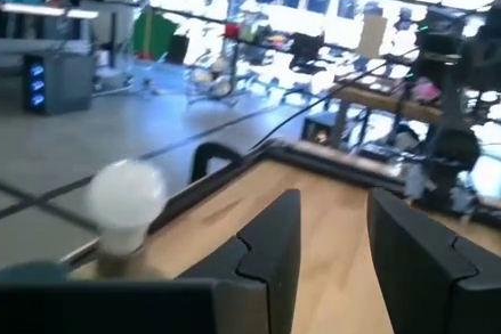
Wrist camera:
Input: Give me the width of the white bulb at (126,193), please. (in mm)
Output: 54 mm
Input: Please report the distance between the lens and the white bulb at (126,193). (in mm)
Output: 286 mm
